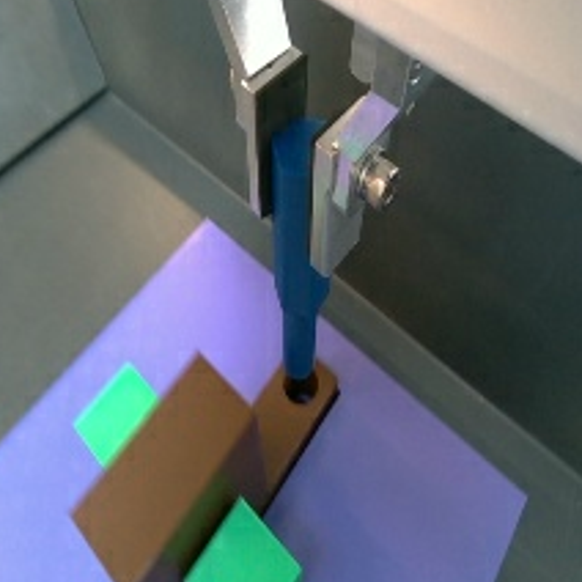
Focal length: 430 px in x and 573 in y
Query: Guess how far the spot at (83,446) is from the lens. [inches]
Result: 9.0
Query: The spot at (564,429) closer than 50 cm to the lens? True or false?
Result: True
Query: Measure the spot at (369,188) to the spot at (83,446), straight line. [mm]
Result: 195
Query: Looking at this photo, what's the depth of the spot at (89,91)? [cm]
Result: 44.6
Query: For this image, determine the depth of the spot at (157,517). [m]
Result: 0.134
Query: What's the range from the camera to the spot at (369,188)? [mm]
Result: 112
